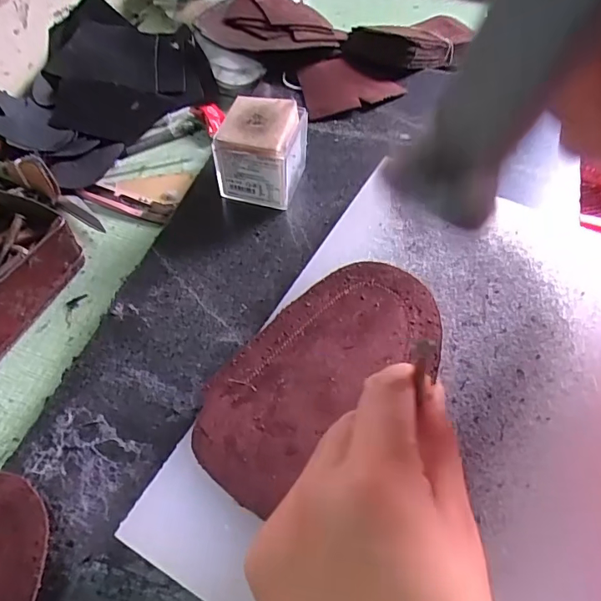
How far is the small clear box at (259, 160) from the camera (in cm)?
35.6
